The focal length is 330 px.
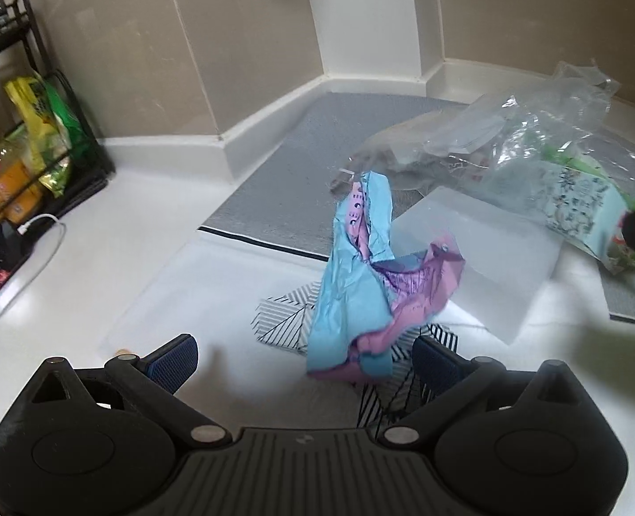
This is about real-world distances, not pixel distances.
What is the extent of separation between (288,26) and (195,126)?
18.3 centimetres

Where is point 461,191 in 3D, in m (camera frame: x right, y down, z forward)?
(0.097, -0.045, 0.205)

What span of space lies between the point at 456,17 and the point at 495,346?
1.670ft

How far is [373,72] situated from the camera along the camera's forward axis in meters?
0.409

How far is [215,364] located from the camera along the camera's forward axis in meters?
0.181

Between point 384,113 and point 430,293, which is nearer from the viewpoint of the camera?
point 430,293

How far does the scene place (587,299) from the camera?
0.168 m

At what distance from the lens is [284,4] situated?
0.327 m

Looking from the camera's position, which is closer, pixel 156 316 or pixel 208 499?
pixel 208 499

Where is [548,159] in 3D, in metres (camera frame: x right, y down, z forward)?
(0.140, -0.059, 0.157)

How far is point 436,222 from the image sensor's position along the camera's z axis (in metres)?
0.195

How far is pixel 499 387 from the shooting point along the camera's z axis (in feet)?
0.259

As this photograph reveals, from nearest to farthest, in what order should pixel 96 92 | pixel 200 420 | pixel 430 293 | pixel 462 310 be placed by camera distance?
pixel 200 420 < pixel 430 293 < pixel 462 310 < pixel 96 92

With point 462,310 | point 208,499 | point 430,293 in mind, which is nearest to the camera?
point 208,499

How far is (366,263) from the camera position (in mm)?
177

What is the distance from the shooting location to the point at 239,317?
206 millimetres

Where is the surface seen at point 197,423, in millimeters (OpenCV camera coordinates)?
(-26, 37, 63)

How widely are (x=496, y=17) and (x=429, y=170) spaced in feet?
1.285

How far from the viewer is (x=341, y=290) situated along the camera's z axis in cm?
17.0

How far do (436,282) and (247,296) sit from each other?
12.6cm

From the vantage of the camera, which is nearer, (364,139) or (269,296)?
(269,296)

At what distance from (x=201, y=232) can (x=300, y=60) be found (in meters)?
0.281

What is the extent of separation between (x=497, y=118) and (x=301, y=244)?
0.173m
